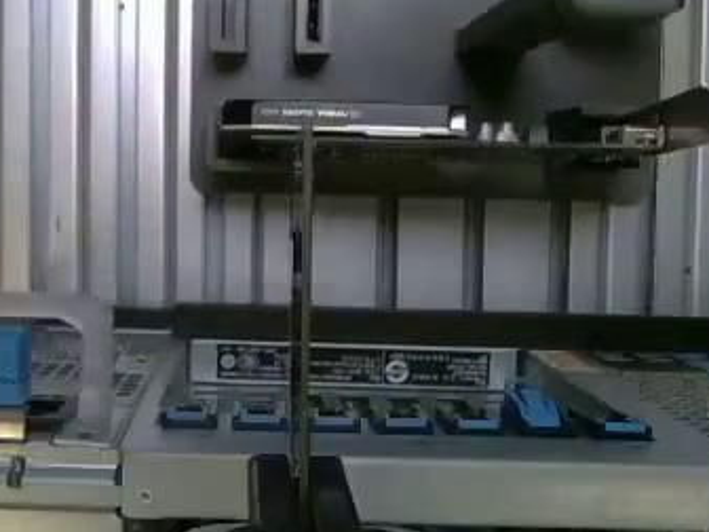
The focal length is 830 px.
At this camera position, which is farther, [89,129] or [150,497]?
[89,129]

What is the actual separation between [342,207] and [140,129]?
0.099 m

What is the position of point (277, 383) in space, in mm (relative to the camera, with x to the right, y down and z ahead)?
(-34, 51, 367)

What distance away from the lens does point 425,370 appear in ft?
1.231

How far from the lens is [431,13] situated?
0.371 metres

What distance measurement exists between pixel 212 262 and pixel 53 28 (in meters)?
0.129

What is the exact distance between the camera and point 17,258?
14.32 inches

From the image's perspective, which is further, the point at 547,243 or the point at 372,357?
the point at 547,243

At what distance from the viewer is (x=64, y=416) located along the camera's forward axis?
0.747ft

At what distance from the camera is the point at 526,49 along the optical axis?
0.344 m

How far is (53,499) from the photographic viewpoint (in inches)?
8.19

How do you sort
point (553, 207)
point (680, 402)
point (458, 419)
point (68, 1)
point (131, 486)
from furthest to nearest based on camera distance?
point (553, 207)
point (68, 1)
point (680, 402)
point (458, 419)
point (131, 486)

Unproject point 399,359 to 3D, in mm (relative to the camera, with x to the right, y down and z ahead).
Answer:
(19, 41, 373)

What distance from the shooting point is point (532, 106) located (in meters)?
0.381

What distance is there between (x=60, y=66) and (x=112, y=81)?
0.025m

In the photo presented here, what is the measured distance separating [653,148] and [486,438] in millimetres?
133

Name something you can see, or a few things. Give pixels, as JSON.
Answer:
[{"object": "ram", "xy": [304, 279]}]

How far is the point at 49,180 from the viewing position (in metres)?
0.363
